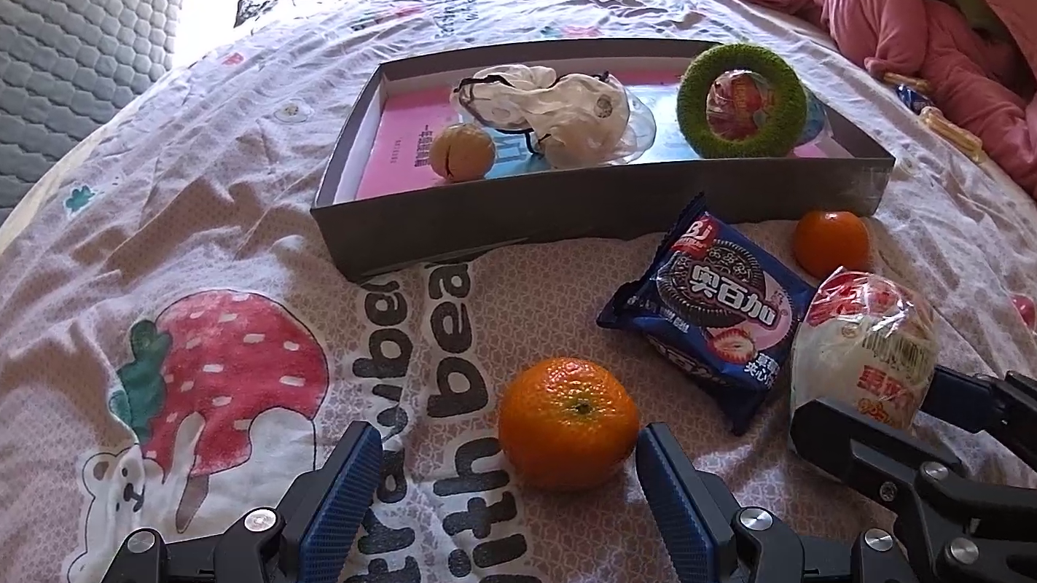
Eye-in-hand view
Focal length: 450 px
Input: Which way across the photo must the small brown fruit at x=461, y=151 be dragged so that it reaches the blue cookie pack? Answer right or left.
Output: right
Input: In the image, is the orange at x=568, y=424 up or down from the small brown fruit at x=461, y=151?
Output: down
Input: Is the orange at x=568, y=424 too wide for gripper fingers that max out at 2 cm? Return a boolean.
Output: true
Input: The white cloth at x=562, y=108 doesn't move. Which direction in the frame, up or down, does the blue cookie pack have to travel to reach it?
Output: up
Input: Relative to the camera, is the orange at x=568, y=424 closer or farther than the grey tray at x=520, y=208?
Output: closer
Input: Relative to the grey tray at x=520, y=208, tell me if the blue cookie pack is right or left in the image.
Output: right
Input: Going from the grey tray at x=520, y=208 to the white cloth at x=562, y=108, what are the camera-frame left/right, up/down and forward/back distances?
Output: right: 1.7 cm; up: 4.2 cm; back: 0.3 cm
